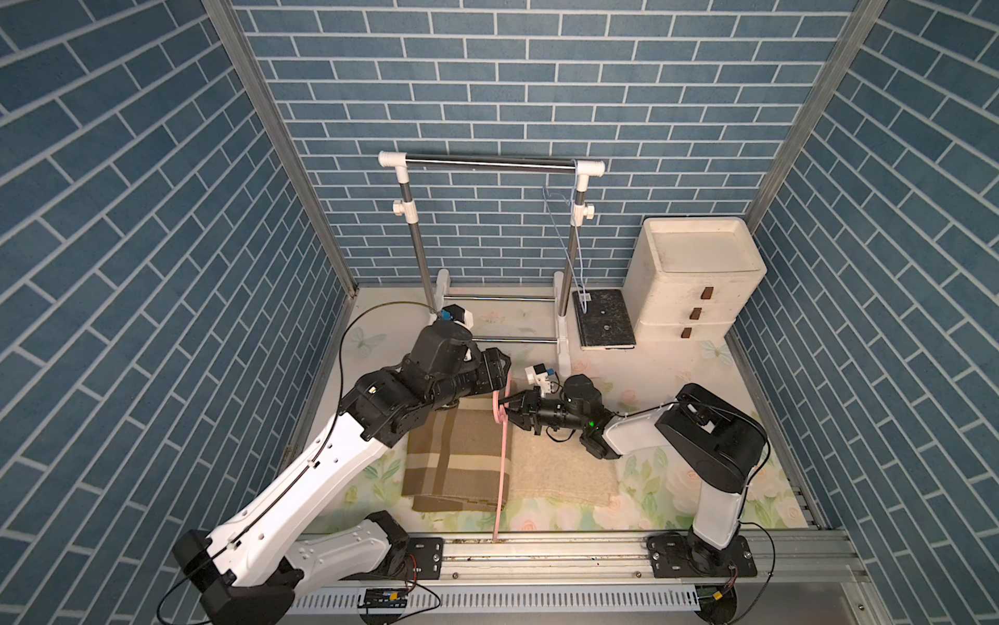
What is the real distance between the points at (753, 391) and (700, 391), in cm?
61.5
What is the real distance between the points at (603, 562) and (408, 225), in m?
0.813
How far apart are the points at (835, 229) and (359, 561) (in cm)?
108.6
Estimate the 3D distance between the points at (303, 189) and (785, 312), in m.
1.251
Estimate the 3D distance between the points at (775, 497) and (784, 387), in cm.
27.6
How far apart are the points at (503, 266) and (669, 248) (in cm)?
49.7
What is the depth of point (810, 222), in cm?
87.2
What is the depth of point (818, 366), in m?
0.848
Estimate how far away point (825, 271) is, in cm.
82.8
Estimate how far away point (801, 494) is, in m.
0.856
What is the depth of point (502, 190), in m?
1.012
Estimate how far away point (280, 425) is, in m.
0.910
